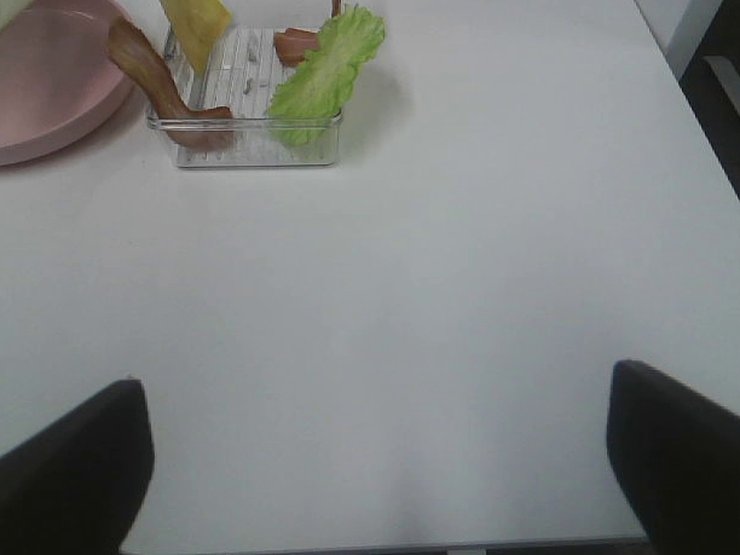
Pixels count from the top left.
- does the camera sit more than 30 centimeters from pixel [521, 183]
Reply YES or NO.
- YES
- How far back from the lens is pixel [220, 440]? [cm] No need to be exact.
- 33 centimeters
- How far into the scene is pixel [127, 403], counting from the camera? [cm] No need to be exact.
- 11 centimeters
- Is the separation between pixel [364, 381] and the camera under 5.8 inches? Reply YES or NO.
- NO
